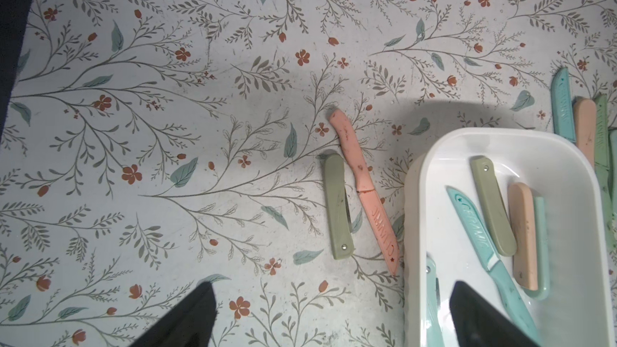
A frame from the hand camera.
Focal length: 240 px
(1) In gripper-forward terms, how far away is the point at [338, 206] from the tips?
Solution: About 0.135 m
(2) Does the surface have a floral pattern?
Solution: Yes, it is printed with flowers, leaves and vines.
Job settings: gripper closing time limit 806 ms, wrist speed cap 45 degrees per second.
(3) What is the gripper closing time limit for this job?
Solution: The gripper closing time limit is 806 ms.
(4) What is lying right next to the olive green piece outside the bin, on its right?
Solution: A long salmon-pink knife-like piece is lying next to it.
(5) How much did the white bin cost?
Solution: Can't tell from the photo.
